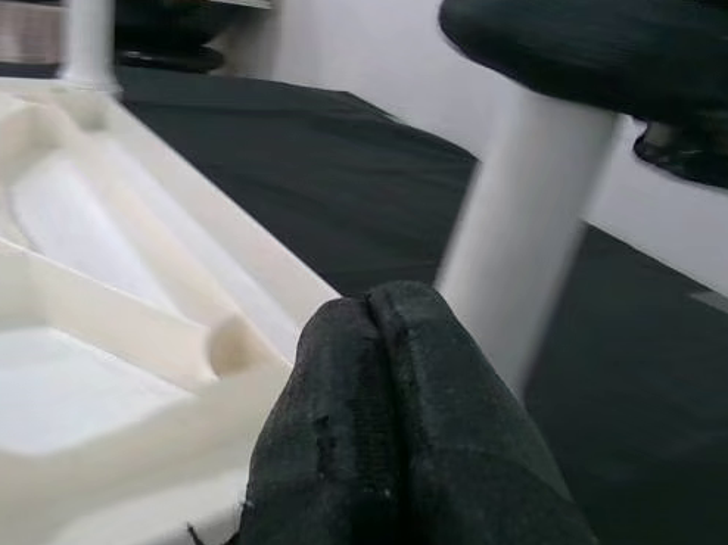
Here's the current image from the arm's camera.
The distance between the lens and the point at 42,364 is 0.23 meters.
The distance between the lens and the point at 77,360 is 0.24 meters.
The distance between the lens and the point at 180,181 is 0.38 meters.
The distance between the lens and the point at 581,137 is 0.16 meters.
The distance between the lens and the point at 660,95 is 0.13 meters.
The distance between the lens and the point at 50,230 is 0.32 meters.
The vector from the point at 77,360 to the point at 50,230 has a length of 0.12 meters.
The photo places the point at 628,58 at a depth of 0.13 meters.
